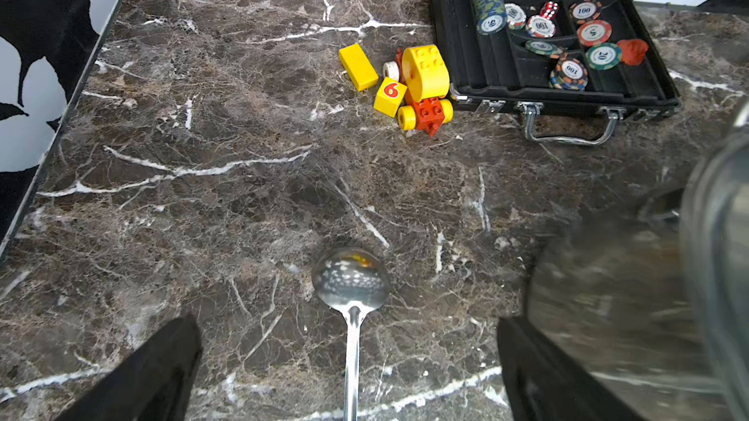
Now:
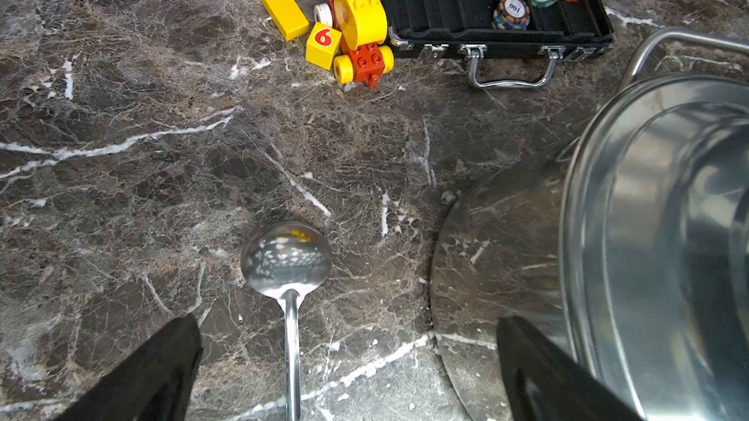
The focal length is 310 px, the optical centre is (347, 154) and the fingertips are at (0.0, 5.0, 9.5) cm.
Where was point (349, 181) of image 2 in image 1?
[407, 218]
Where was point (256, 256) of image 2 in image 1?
[323, 274]
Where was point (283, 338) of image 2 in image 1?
[342, 353]
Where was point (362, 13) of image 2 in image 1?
[428, 71]
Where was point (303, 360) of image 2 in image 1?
[359, 377]
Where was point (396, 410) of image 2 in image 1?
out of view
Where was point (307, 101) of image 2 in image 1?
[372, 143]
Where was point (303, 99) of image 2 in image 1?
[369, 142]
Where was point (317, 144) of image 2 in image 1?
[380, 181]
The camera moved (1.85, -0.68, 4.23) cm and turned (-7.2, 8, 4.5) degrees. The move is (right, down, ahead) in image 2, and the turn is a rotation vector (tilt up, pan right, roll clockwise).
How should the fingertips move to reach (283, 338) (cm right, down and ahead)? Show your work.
Same point in image 1: (342, 353)
Lens distortion: small
Corrected for the turn = (342, 353) rotated by (7.2, -8, -4.5) degrees = (313, 305)
Parallax in y = 305 − 338 = -33 px
Pixels from centre = 305 − 154 = 151 px
Depth = (focal length × move down − pixels from centre × move ahead) ÷ parallax = (310 × (-0.68) − 151 × 4.23) ÷ (-33) = (-210.8 − 638.73) ÷ (-33) = -849.53 ÷ (-33) = 25.7 cm
Right of the camera ≈ -5.3 cm
Down from the camera ≈ 14.2 cm
Offset = (right, down, depth) − fingertips = (-5.3, 14.2, 25.7) − (0.0, 5.0, 9.5) = (-5.3, 9.2, 16.2) cm
Between the fingers? no
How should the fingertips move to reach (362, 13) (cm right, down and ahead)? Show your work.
Same point in image 1: (428, 71)
Lens distortion: small
Corrected for the turn = (428, 71) rotated by (7.2, -8, -4.5) degrees = (377, 26)
Parallax in x = 377 − 362 = 15 px
Pixels from centre = 377 − 347 = 30 px
Depth = (focal length × move right − pixels from centre × move ahead) ÷ parallax = (310 × 1.85 − 30 × 4.23) ÷ 15 = (573.5 − 126.9) ÷ 15 = 446.6 ÷ 15 = 29.8 cm
Right of the camera ≈ 1.5 cm
Down from the camera ≈ -12.7 cm
Offset = (right, down, depth) − fingertips = (1.5, -12.7, 29.8) − (0.0, 5.0, 9.5) = (1.5, -17.7, 20.3) cm
Between the fingers? no
